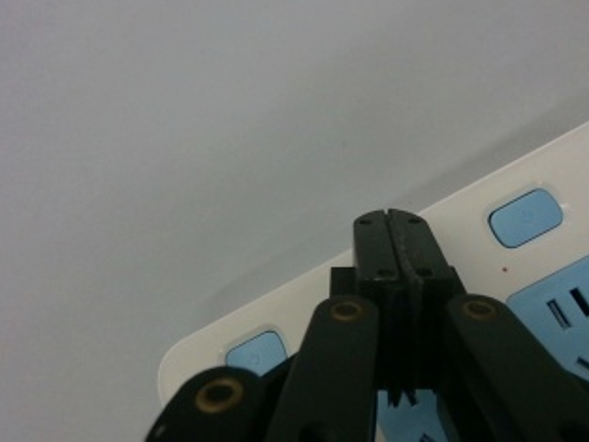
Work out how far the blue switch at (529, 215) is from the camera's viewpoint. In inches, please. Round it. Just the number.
4
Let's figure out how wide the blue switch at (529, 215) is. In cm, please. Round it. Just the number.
1
